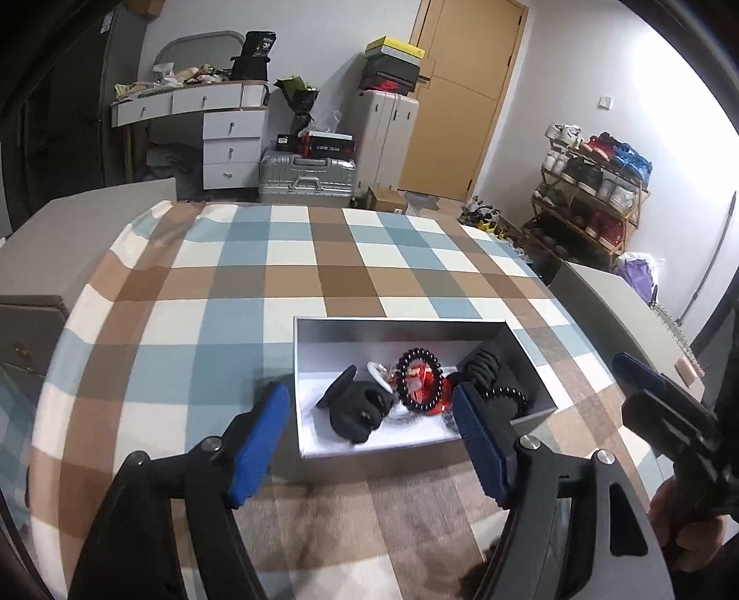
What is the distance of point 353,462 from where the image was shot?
0.135 m

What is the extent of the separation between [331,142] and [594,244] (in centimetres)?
140.6

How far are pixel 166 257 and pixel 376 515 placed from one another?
1.223 ft

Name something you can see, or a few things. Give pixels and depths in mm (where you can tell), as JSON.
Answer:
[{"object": "beaded bracelet", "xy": [419, 385]}, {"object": "checked tablecloth", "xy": [287, 276], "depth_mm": 321}]

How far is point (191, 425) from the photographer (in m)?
0.169

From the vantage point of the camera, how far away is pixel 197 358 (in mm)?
213

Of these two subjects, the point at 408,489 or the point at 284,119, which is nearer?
the point at 408,489

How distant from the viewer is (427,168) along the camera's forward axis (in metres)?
2.052

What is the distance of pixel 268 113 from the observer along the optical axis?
4.415 ft

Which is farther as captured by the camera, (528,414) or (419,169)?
(419,169)

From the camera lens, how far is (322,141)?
3.770 feet

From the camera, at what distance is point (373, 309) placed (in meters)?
0.309

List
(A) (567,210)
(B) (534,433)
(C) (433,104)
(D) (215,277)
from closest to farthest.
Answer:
1. (B) (534,433)
2. (D) (215,277)
3. (A) (567,210)
4. (C) (433,104)

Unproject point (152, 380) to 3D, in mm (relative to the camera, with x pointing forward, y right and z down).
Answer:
(182, -182, 54)

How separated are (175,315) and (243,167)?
4.742 ft

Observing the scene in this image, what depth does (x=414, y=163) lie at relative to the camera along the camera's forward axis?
6.589 ft

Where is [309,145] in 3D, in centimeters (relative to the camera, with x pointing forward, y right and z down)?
(114.8, -28.7, -80.2)

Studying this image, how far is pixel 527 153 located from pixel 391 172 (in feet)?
3.842
